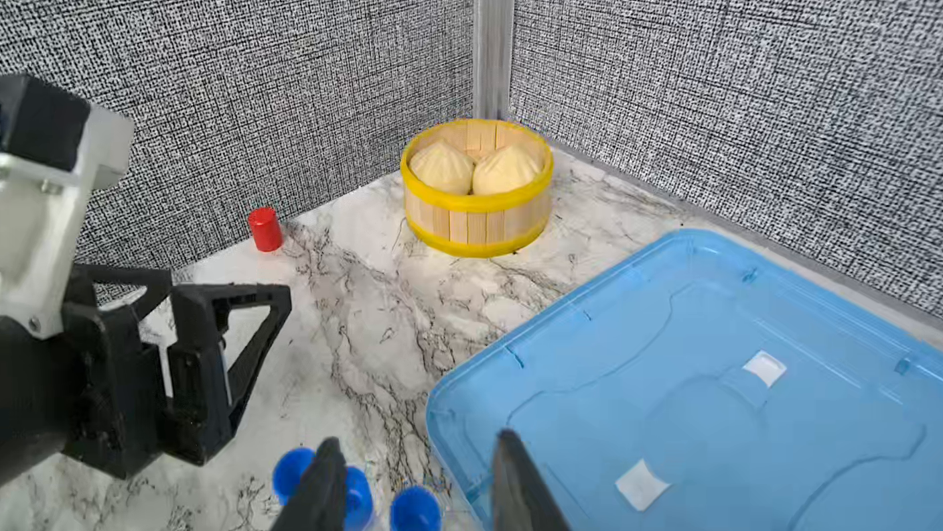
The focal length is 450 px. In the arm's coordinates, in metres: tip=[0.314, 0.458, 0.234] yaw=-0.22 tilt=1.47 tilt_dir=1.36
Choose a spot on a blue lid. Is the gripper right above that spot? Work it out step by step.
Blue lid: at (783, 465)
Where the gripper would land: below the picture
Offset right in the picture ≈ 0.219 m
Offset up in the picture ≈ 0.097 m
Picture right, in the arm's axes = (cos(yaw), sin(yaw)) = (cos(-0.22), sin(-0.22)) = (0.976, -0.218)
Picture up, in the arm's axes = (-sin(yaw), cos(yaw)) = (0.218, 0.976)
Move = offset right · picture right + offset up · picture up = 0.219 · (0.976, -0.218) + 0.097 · (0.218, 0.976) = (0.235, 0.047) m
Target = tip + move = (0.314, 0.458) + (0.235, 0.047) = (0.549, 0.505) m
Distance to move = √(0.235² + 0.047²) = 0.240 m
Lined up (within 0.02 m)? 0.240 ≥ 0.02, so no
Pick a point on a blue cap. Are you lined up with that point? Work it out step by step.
Blue cap: at (412, 513)
Where the gripper would land: below the picture
Offset right in the picture ≈ -0.002 m
Offset up in the picture ≈ 0.014 m
Picture right, in the arm's axes = (cos(yaw), sin(yaw)) = (cos(-0.22), sin(-0.22)) = (0.976, -0.218)
Picture up, in the arm's axes = (-sin(yaw), cos(yaw)) = (0.218, 0.976)
Move = offset right · picture right + offset up · picture up = -0.002 · (0.976, -0.218) + 0.014 · (0.218, 0.976) = (0.001, 0.014) m
Target = tip + move = (0.314, 0.458) + (0.001, 0.014) = (0.315, 0.472) m
Distance to move = √(0.001² + 0.014²) = 0.014 m
Lined up (within 0.02 m)? 0.014 < 0.02, so yes
